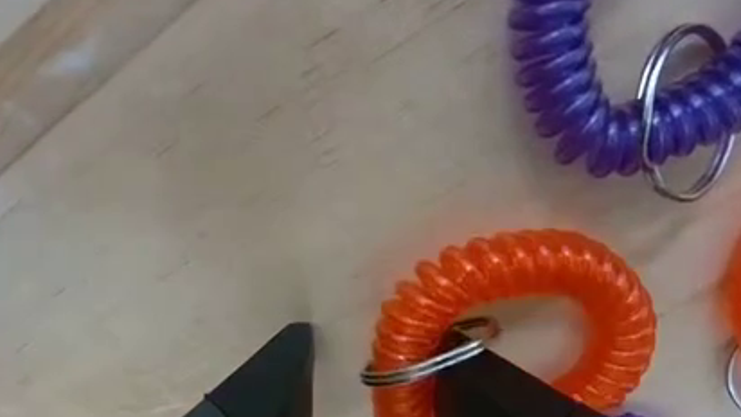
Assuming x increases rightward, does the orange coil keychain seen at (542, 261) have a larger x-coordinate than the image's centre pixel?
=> yes
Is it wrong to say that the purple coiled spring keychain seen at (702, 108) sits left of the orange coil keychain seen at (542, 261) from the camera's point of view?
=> yes
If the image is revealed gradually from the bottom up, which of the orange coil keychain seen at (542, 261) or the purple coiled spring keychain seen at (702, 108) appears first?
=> the orange coil keychain
